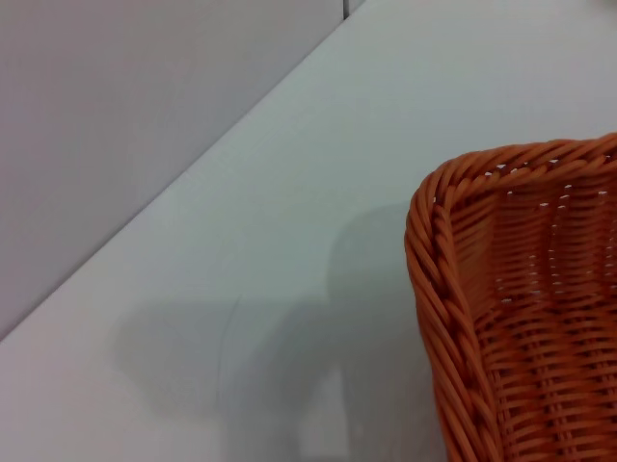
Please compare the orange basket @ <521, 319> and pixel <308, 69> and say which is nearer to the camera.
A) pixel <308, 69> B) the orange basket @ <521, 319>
B)
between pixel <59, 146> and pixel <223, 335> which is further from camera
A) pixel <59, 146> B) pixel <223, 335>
B)
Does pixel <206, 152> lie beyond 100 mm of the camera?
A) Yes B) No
A)
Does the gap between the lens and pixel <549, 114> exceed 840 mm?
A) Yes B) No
B)
